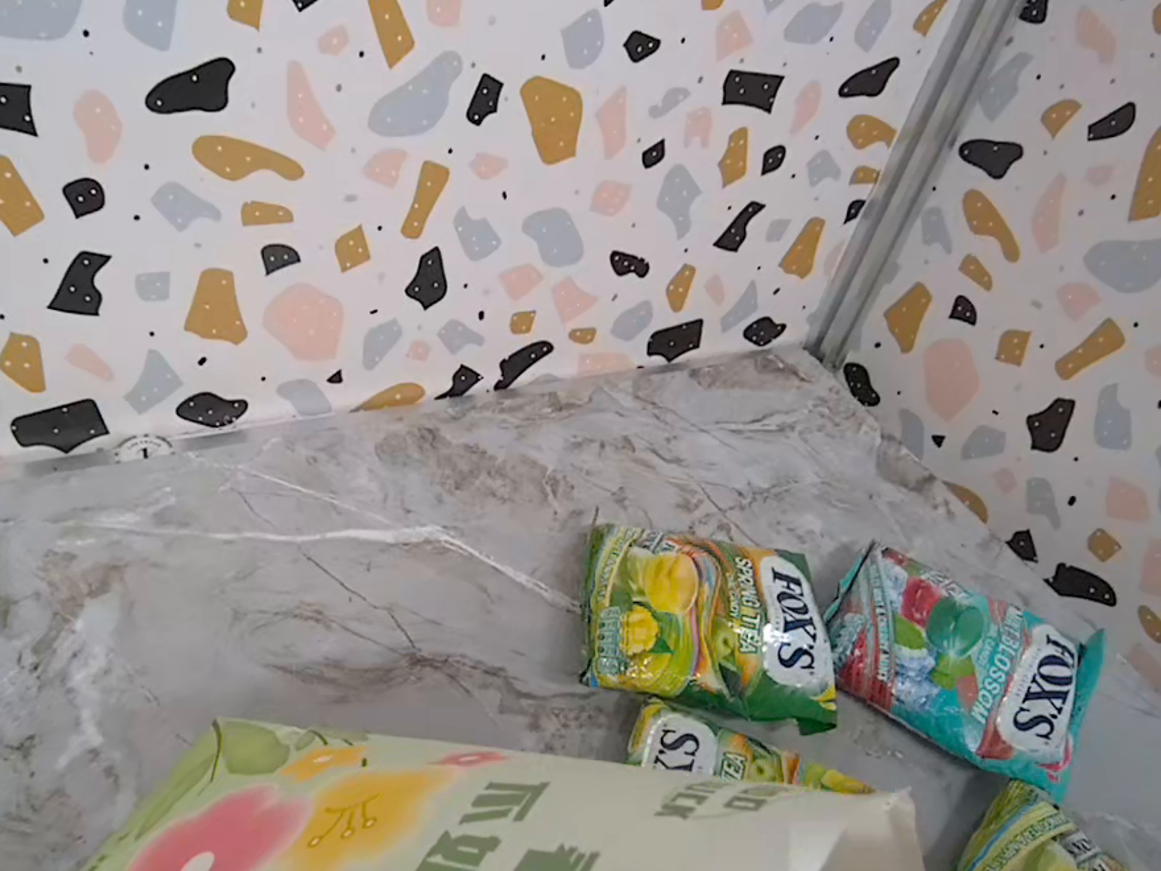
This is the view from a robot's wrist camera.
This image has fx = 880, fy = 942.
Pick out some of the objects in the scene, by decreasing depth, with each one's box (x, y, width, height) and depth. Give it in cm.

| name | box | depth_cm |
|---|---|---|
| teal candy packet | [829, 545, 275, 252] | 51.3 |
| green candy packet | [583, 527, 253, 205] | 50.9 |
| green candy packet | [627, 701, 246, 95] | 46.6 |

